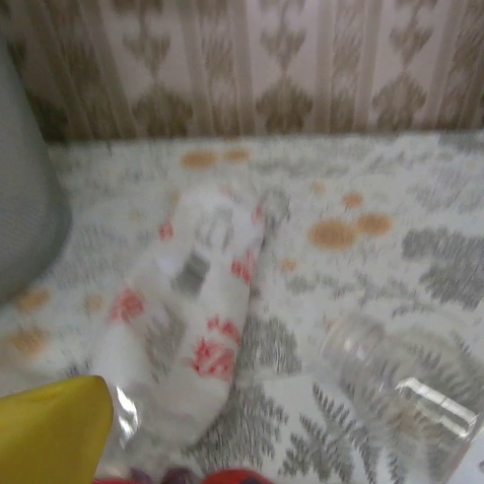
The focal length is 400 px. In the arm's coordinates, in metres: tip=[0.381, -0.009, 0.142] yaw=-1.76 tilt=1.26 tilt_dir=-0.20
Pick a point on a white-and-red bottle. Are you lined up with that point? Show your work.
White-and-red bottle: at (193, 325)
Spot straight below the gripper: below the picture
Error right in the picture ≈ -0.063 m
Error up in the picture ≈ 0.096 m
Picture right, in the arm's axes = (cos(yaw), sin(yaw)) = (cos(-1.76), sin(-1.76)) = (-0.188, -0.982)
Picture up, in the arm's axes = (-sin(yaw), cos(yaw)) = (0.982, -0.188)
Move = error right * picture right + error up * picture up = -0.063 * (-0.188, -0.982) + 0.096 * (0.982, -0.188) = (0.106, 0.044) m
Target = tip + move = (0.381, -0.009) + (0.106, 0.044) = (0.487, 0.035) m
Length of the move = sqrt(0.106^2 + 0.044^2) = 0.115 m
Lined up (within 0.02 m)? 0.115 >= 0.02, so no
